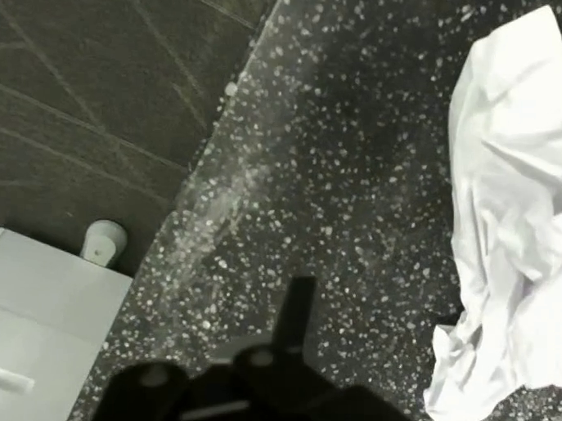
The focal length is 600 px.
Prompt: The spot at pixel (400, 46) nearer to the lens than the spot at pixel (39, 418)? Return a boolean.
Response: true

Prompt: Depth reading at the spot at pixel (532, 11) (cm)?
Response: 18 cm

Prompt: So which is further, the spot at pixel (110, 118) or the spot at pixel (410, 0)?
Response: the spot at pixel (110, 118)

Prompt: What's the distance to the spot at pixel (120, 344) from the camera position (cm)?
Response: 26 cm

